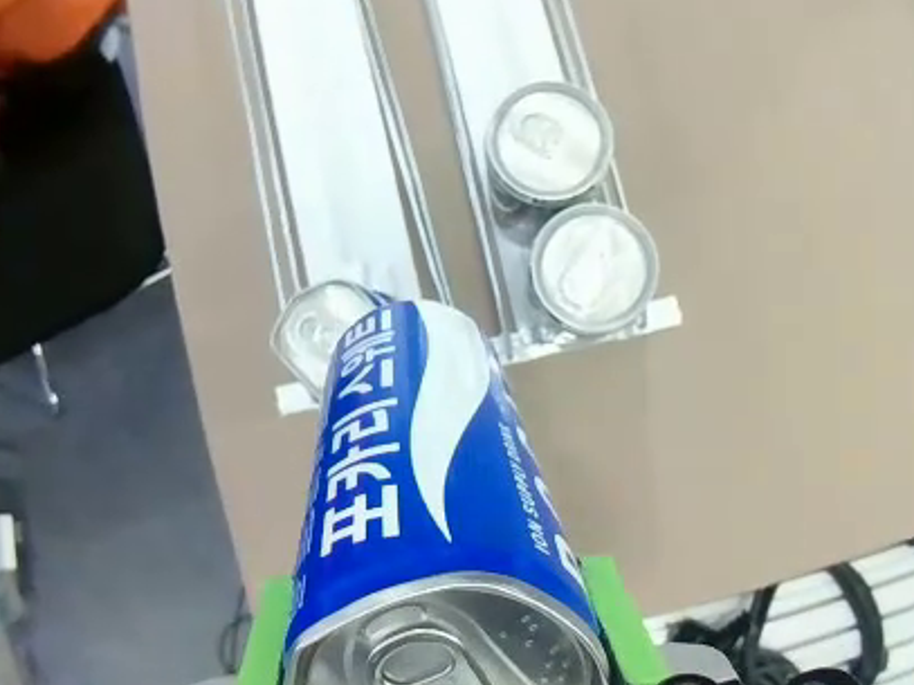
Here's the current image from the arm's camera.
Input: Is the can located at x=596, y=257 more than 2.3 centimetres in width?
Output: Yes.
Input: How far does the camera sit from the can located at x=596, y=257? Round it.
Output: 34 centimetres.
